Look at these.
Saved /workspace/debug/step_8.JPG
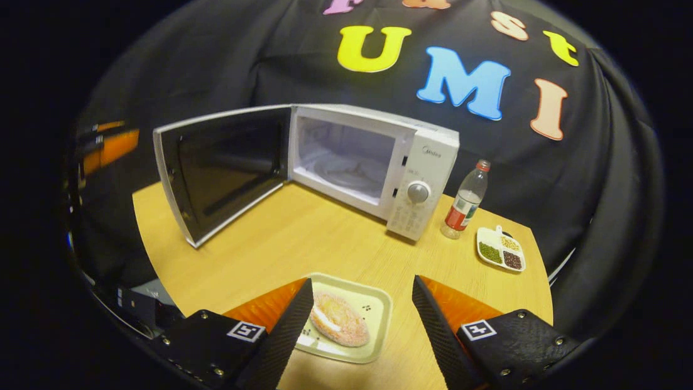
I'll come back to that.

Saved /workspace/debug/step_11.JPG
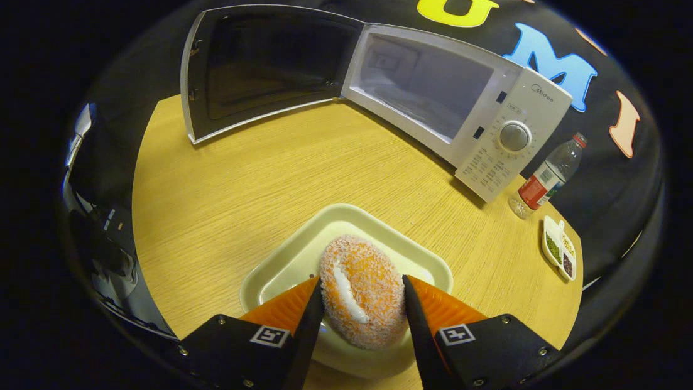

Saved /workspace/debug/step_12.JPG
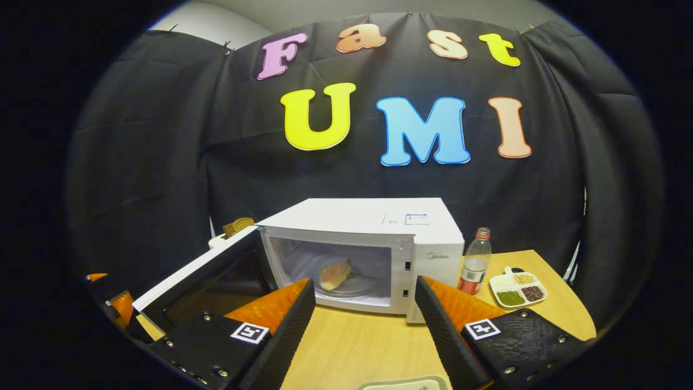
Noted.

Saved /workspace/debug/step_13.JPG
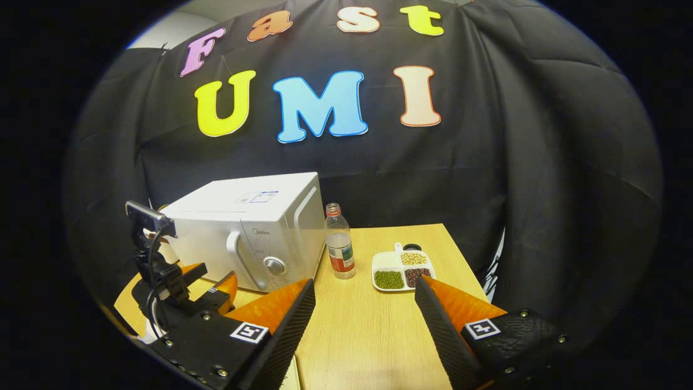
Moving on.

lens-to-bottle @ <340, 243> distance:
424 mm
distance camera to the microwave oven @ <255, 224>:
315 mm
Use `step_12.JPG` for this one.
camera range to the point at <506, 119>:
553 mm
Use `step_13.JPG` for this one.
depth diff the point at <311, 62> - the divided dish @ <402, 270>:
166 mm
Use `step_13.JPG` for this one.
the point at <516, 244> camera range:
494 mm
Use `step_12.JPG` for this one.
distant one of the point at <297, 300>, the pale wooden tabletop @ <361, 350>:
The pale wooden tabletop @ <361, 350>
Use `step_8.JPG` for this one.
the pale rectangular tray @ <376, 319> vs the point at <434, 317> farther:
The pale rectangular tray @ <376, 319>
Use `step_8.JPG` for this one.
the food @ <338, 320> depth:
209 mm
